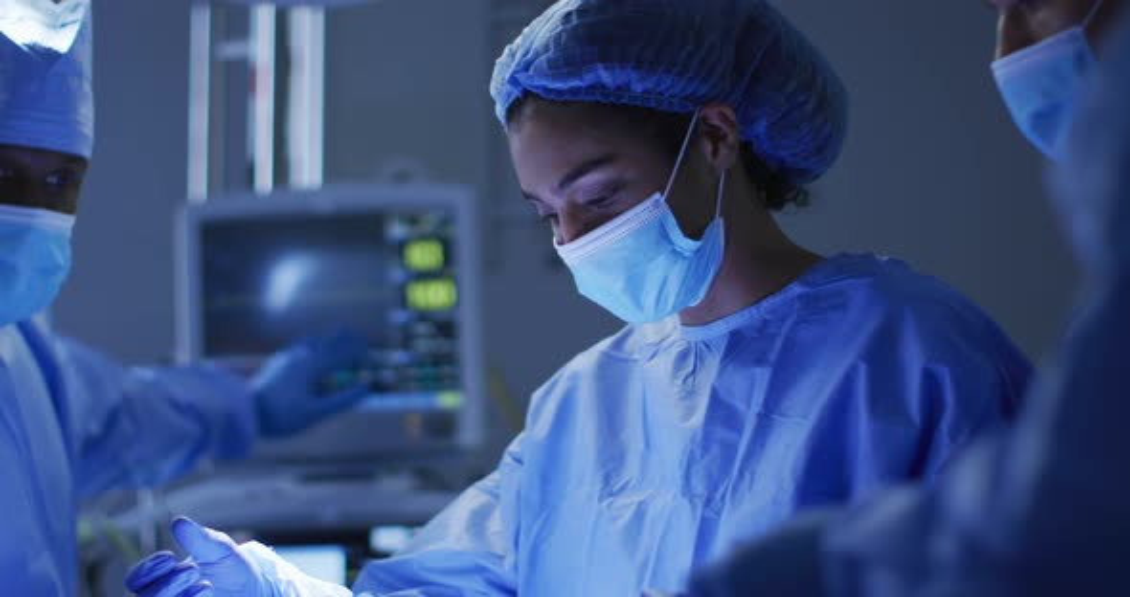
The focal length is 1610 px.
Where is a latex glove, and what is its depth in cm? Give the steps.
Location: (301, 383)
Edges: (259, 420), (362, 339)
Span in pixels = √((362 − 259)² + (420 − 339)²) = 131 px
True span ≈ 15.3 cm
Distance from the camera = focal length × true span ÷ span in pixels = 1610 × 15.3 ÷ 131 = 188.0 cm
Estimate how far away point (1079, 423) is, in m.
0.816
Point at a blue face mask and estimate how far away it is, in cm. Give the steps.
Location: (648, 259)
Edges: (579, 289), (723, 222)
Span in pixels = √((723 − 579)² + (289 − 222)²) = 159 px
True span ≈ 12.1 cm
Distance from the camera = focal length × true span ÷ span in pixels = 1610 × 12.1 ÷ 159 = 122.5 cm
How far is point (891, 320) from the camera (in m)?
1.161
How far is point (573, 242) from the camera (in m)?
1.231
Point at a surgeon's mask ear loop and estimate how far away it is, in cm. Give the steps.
Location: (680, 157)
Edges: (663, 201), (698, 110)
Span in pixels = √((698 − 663)² + (201 − 110)²) = 97 px
True span ≈ 7.5 cm
Distance from the camera = focal length × true span ÷ span in pixels = 1610 × 7.5 ÷ 97 = 124.5 cm
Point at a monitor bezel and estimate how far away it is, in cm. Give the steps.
Location: (322, 203)
Edges: (211, 199), (483, 429)
Span in pixels = √((483 − 211)² + (429 − 199)²) = 356 px
True span ≈ 41.8 cm
Distance from the camera = focal length × true span ÷ span in pixels = 1610 × 41.8 ÷ 356 = 189.0 cm
